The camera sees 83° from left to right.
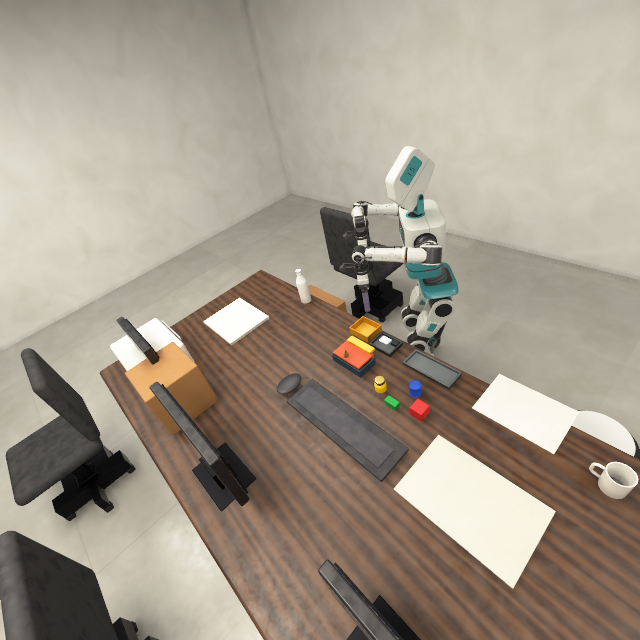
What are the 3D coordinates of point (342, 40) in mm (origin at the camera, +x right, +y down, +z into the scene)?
(231, -2869, 3717)

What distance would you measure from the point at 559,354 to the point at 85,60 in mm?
5054

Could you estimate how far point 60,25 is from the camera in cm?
340.1

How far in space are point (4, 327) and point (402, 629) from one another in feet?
15.74

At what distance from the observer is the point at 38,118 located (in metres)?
3.54

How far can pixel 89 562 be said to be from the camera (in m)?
2.15

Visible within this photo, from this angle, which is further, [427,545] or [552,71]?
[552,71]

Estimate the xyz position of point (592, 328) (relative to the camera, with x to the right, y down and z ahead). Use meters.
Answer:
(2.047, 0.064, 2.720)

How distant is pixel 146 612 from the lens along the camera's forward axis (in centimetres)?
189.9

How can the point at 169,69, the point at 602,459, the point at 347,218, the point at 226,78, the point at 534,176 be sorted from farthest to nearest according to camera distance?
the point at 226,78 → the point at 169,69 → the point at 534,176 → the point at 347,218 → the point at 602,459

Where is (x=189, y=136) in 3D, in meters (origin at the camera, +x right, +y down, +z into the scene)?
(-1.634, -2.298, 4.536)

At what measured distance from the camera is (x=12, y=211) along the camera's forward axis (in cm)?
366.8

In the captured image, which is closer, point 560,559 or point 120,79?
point 560,559

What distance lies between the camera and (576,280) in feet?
10.29

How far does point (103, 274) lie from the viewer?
4.46 m

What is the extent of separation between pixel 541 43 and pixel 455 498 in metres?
3.13

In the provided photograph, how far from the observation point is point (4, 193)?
3.58 m

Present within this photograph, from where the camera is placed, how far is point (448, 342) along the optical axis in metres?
2.89

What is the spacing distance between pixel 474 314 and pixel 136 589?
2976 mm

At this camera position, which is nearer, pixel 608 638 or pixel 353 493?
pixel 608 638

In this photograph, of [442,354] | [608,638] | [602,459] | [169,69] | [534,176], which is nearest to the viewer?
[608,638]

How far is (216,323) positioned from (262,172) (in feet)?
12.44

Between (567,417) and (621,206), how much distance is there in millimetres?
2281
